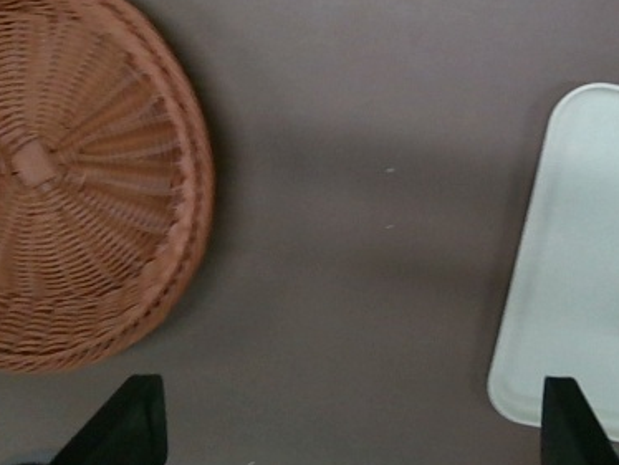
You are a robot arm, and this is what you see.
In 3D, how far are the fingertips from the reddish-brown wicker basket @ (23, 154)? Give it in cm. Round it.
About 41 centimeters straight-line.
